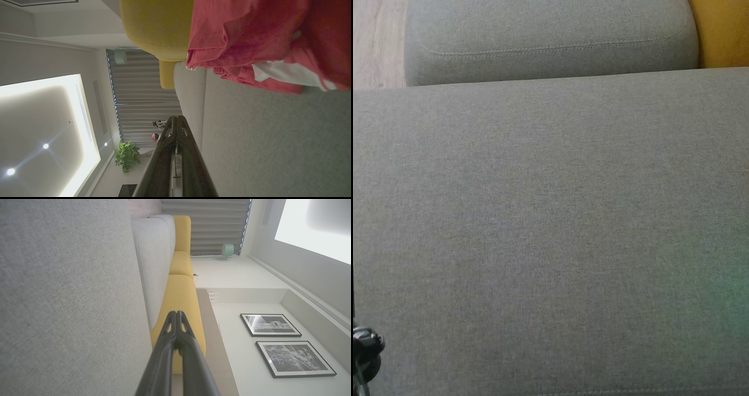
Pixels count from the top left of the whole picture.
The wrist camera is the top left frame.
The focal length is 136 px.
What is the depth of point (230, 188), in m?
0.252
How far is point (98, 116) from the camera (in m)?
3.539
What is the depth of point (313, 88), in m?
0.108
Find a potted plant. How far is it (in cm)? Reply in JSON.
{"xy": [126, 156], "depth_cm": 348.3}
